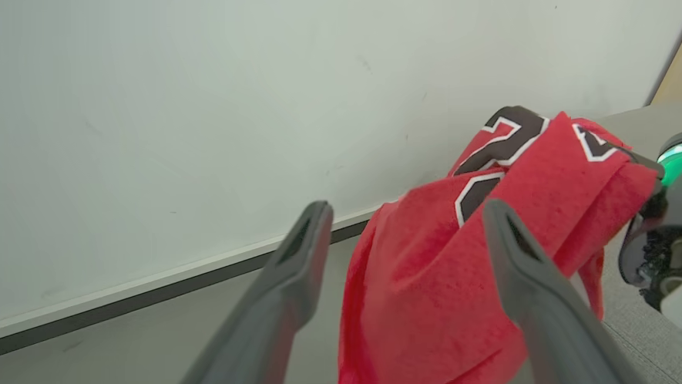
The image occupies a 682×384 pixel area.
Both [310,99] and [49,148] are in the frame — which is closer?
[49,148]

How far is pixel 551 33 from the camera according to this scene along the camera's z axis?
2.935ft

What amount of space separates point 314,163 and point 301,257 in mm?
689

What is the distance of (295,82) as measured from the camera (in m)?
0.662

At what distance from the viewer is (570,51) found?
96.9 centimetres

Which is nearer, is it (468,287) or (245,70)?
(468,287)

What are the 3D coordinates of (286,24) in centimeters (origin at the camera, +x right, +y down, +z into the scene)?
(-8.5, -26.5, 60.2)

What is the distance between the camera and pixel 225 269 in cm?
80.6

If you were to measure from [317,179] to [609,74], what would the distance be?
3.547 feet

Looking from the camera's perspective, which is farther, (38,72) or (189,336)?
(189,336)

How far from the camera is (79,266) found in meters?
0.666

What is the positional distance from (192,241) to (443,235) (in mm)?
636

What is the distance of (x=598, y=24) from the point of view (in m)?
0.959

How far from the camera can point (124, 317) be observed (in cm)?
77.4

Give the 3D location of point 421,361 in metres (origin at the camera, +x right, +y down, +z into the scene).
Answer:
(0.047, 0.099, 0.215)

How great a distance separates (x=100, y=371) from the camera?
68.8 centimetres

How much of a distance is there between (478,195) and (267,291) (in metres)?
0.139
